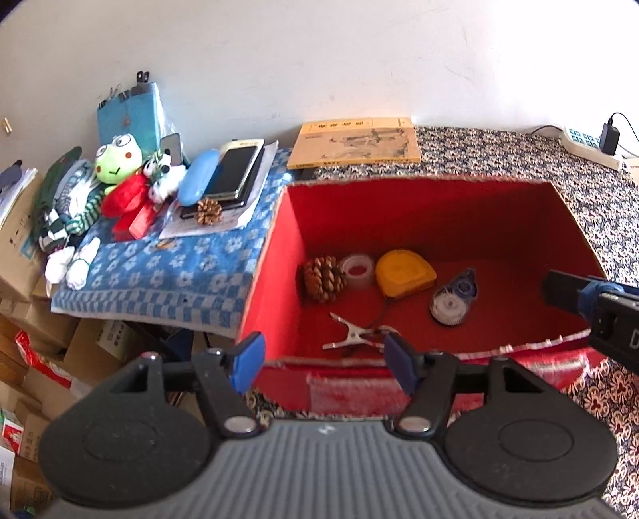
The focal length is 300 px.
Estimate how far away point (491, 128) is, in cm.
55.3
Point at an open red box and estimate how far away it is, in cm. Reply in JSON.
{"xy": [419, 215], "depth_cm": 30.0}
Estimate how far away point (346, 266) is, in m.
0.349
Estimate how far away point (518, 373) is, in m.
0.074
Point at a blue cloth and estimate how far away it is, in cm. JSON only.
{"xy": [159, 272], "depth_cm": 44.0}
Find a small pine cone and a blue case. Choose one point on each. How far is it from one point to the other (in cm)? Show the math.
Small pine cone: at (209, 211), depth ≈ 47.2 cm
Blue case: at (198, 181), depth ≈ 50.3 cm
Difference across the image ≈ 7.6 cm
Depth difference = 50.3 - 47.2 = 3.1 cm
Distance = sqrt(difference across the image^2 + depth difference^2) = sqrt(7.6^2 + 3.1^2) = 8.2 cm
